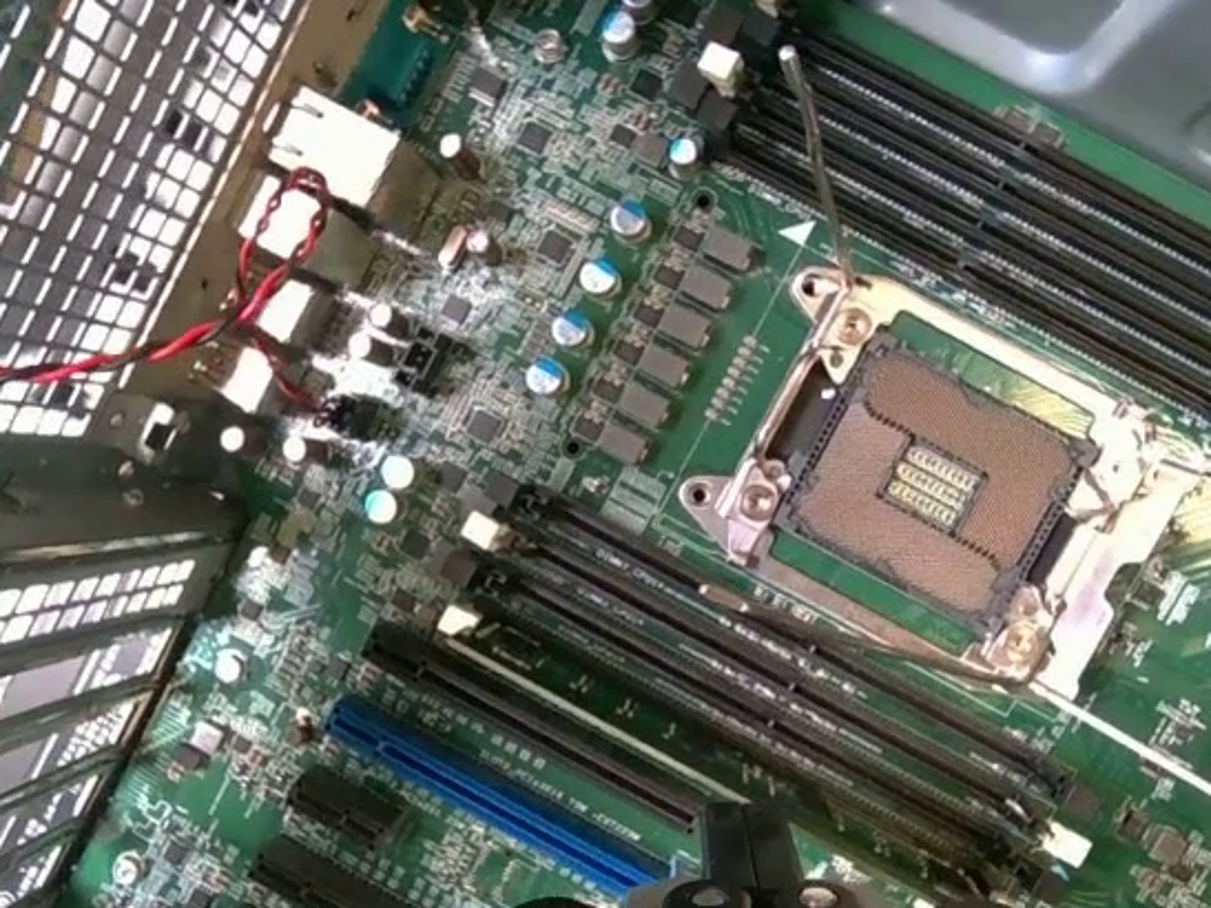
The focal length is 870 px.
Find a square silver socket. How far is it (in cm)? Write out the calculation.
Location: (928, 477)
Edges: (857, 631), (1015, 343)
Apparent span = sqrt((1015 - 857)^2 + (631 - 343)^2) = 328 px
Real span: about 7.8 cm
Depth = focal length * real span / apparent span = 870 * 7.8 / 328 = 20.7 cm
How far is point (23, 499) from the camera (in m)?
0.162
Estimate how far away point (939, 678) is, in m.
0.211
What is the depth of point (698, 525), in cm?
21.2
